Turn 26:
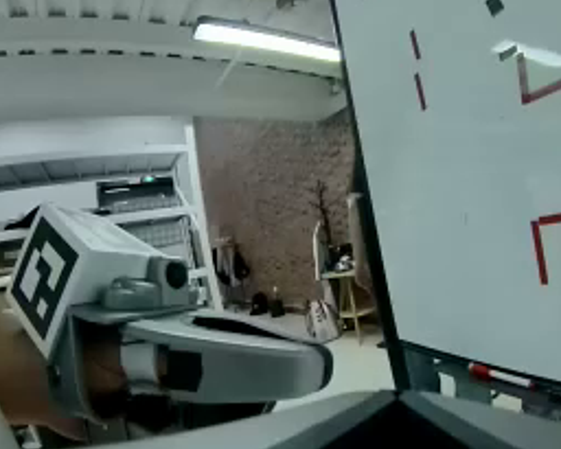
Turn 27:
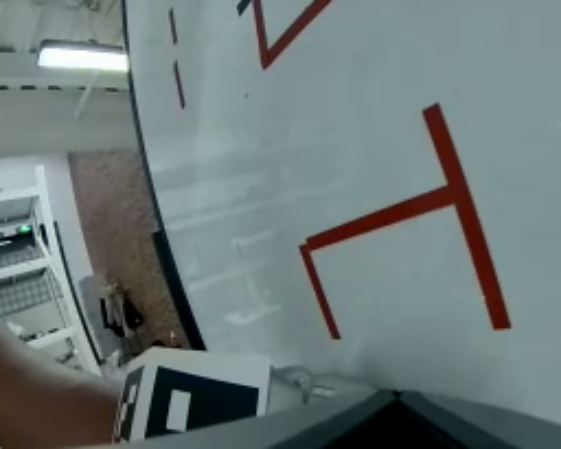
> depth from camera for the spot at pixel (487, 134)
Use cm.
From the lens, the spot at pixel (487, 134) is about 13 centimeters away.
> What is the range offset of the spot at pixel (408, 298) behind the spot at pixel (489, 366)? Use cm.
Depth-wise, the spot at pixel (408, 298) exceeds the spot at pixel (489, 366) by 4 centimeters.
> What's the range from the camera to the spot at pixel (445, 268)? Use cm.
From the viewpoint of this photo, the spot at pixel (445, 268) is 16 centimeters away.
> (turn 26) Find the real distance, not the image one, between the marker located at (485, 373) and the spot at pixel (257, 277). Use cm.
The straight-line distance between the marker located at (485, 373) and the spot at pixel (257, 277) is 539 centimeters.
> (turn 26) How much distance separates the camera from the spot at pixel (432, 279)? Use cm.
The spot at pixel (432, 279) lies at roughly 50 centimeters from the camera.
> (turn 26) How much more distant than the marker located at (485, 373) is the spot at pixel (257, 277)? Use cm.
Behind the marker located at (485, 373), at a greater camera distance, sits the spot at pixel (257, 277), by 530 centimeters.
